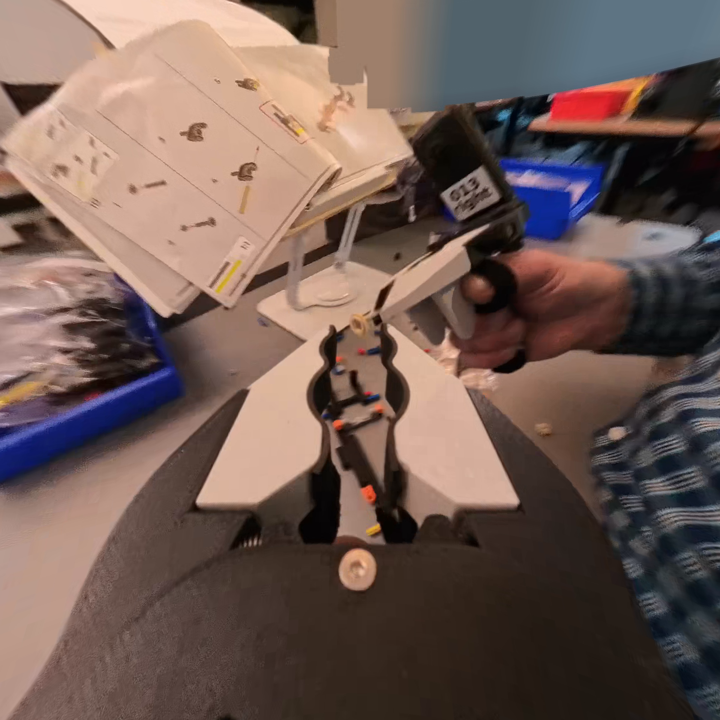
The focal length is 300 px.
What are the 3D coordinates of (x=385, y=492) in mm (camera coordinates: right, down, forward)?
(23, 119, 270)

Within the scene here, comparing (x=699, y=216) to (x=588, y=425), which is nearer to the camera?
(x=588, y=425)

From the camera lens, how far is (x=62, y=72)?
2871 mm

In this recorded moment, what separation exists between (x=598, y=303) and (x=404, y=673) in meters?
0.277

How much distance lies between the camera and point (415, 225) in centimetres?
75.9

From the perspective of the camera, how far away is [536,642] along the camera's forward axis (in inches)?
1.65

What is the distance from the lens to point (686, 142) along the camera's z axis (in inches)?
50.03

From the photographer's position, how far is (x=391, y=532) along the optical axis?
0.248m

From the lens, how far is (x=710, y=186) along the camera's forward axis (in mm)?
1491

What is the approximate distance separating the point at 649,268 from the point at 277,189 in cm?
33.3

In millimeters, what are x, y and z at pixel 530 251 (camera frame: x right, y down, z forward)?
(118, -76, 210)

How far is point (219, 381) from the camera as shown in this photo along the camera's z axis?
1.286 ft

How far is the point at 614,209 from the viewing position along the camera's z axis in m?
2.232

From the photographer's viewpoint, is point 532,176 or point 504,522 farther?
point 532,176

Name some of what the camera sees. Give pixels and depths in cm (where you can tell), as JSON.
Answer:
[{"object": "blue plastic bin", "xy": [97, 409], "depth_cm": 30.5}, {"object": "clear plastic stand", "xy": [311, 288]}, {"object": "cream paper instruction booklet", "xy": [175, 163], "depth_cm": 28.4}]

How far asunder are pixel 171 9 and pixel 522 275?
20.02 inches

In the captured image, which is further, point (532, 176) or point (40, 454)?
point (532, 176)

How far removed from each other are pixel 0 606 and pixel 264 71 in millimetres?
574
